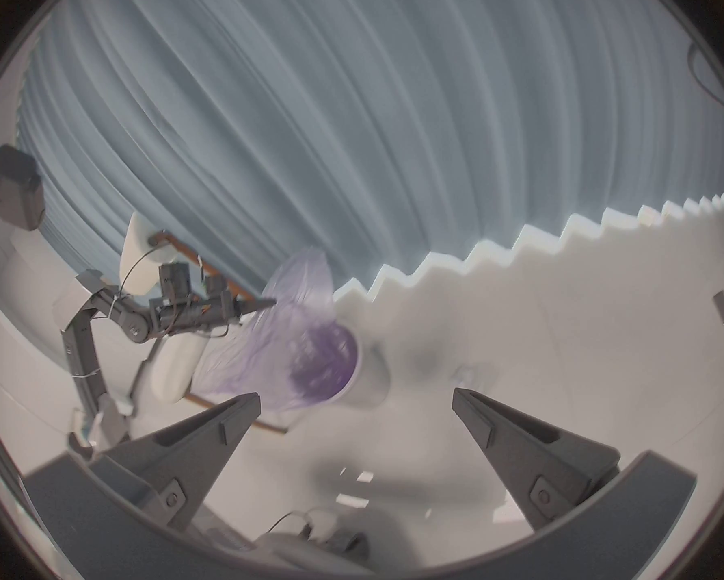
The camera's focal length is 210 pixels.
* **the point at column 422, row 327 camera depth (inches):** 26.2
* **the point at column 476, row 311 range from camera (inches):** 23.5
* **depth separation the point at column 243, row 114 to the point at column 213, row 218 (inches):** 11.3
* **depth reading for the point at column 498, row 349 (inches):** 19.8
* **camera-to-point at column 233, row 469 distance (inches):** 25.8
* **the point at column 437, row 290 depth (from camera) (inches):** 28.1
